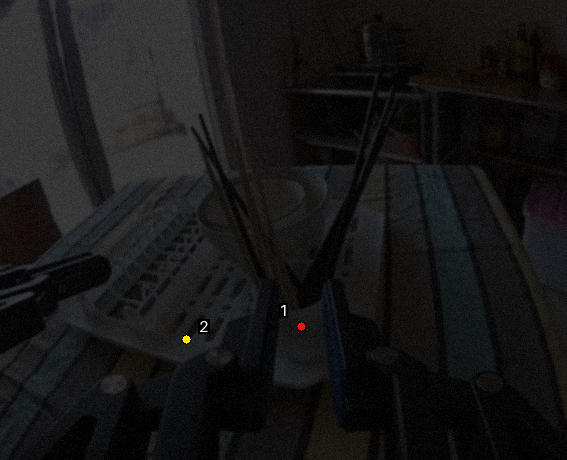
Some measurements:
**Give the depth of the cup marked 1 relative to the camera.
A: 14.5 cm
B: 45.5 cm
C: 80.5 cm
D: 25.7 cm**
D

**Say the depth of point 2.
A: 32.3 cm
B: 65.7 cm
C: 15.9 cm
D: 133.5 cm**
A

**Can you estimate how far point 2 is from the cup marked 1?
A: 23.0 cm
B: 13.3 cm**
B

